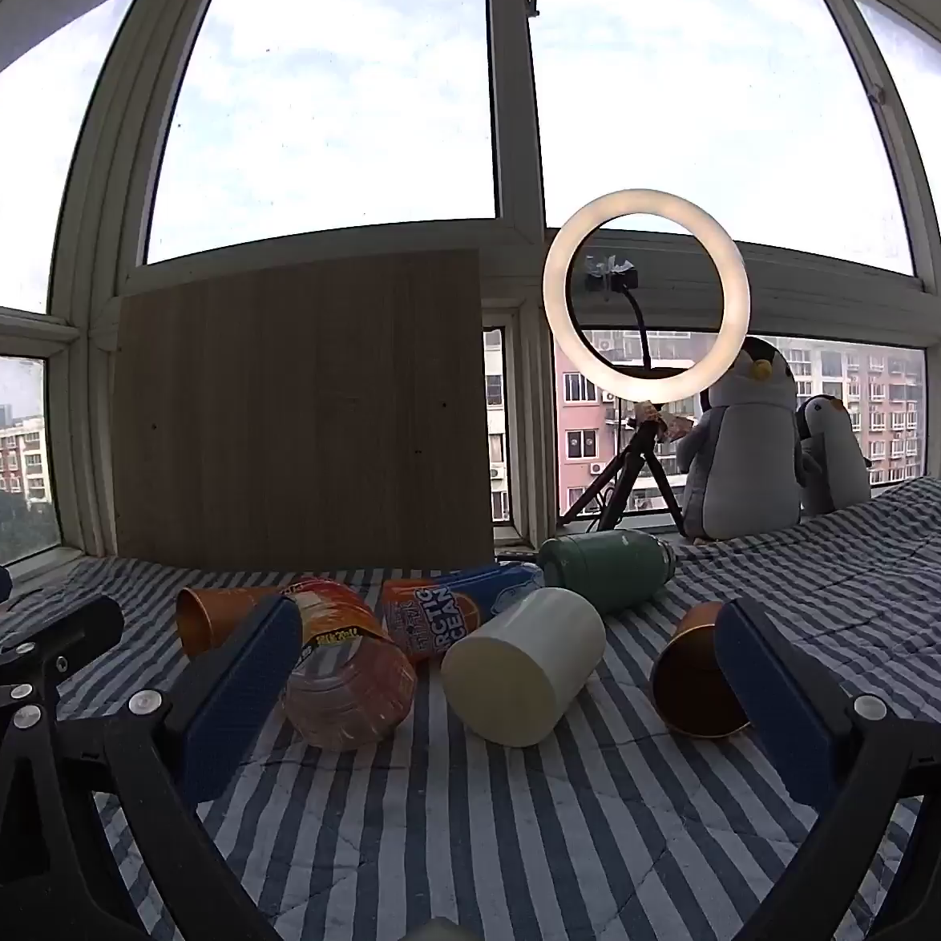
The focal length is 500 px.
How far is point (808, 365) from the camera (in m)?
0.732
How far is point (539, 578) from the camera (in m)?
0.382
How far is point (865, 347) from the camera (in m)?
0.742
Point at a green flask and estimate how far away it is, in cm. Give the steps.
Position in the image: (616, 570)
Edges: (602, 531), (613, 611)
Apparent size = sqrt((613 - 602)^2 + (611 - 531)^2) = 81 px
Actual size ≈ 7.2 cm
Distance = focal length * actual size / apparent size = 500 * 7.2 / 81 = 44.4 cm
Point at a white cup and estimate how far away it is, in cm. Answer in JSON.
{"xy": [514, 675], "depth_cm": 24.0}
